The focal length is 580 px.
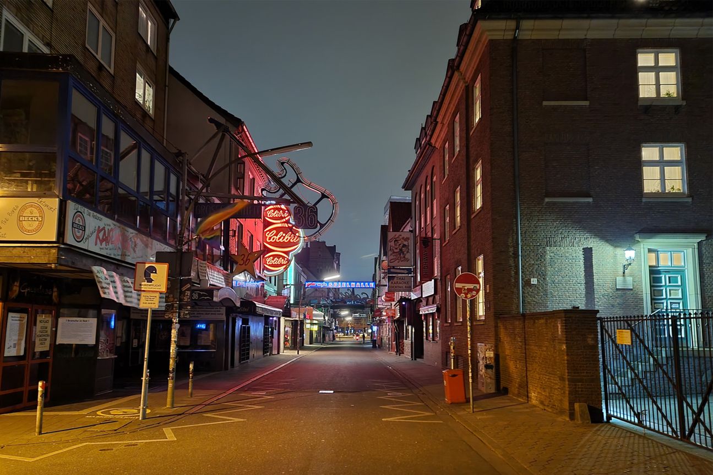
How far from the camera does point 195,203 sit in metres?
16.4

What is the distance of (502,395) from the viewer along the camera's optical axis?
16.3 metres

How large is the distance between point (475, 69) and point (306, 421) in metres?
14.0

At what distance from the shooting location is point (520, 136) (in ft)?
59.7

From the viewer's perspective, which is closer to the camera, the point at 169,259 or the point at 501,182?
the point at 169,259

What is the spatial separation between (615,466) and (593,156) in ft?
40.9

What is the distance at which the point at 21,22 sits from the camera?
1313cm

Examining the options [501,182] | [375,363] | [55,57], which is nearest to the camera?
[55,57]

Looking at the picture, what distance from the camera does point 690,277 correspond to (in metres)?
17.6

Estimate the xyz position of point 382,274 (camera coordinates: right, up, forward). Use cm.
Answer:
(300, -430, 6719)

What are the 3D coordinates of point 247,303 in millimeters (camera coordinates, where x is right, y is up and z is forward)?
(-5124, -3092, 27281)

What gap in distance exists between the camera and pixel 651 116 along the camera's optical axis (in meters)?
18.5

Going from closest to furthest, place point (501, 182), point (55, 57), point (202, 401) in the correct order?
point (55, 57) < point (202, 401) < point (501, 182)

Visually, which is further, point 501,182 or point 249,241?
point 249,241

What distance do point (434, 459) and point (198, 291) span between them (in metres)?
13.6

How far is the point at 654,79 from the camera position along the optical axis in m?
18.9

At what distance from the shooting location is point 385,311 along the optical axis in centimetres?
6031

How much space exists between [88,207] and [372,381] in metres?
12.9

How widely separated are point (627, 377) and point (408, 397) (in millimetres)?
6605

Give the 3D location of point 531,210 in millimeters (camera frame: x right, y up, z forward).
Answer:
(5361, 837, 17828)

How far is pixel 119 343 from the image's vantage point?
20078 mm

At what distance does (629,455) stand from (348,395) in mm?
9744

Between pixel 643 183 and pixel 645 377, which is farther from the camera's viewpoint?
pixel 643 183
